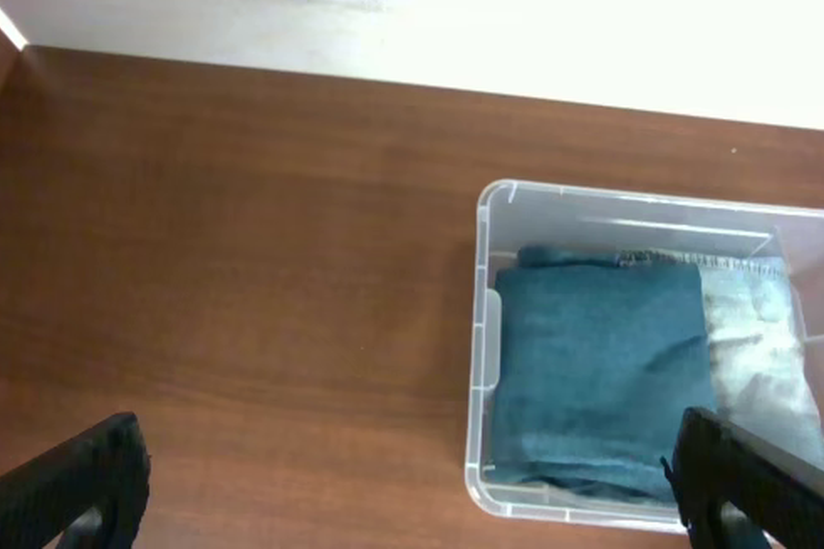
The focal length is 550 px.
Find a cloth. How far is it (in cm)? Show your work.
Location: (603, 321)
Opposite edges: (501, 370), (710, 381)
Span in pixels = sqrt((710 - 501)^2 + (381 - 370)^2) = 209 px
Actual span ≈ 18.4 cm
Depth = focal length * actual span / span in pixels = 550 * 18.4 / 209 = 48.4 cm
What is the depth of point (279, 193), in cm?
63.8
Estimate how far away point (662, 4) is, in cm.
54.8
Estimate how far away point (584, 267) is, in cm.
52.8
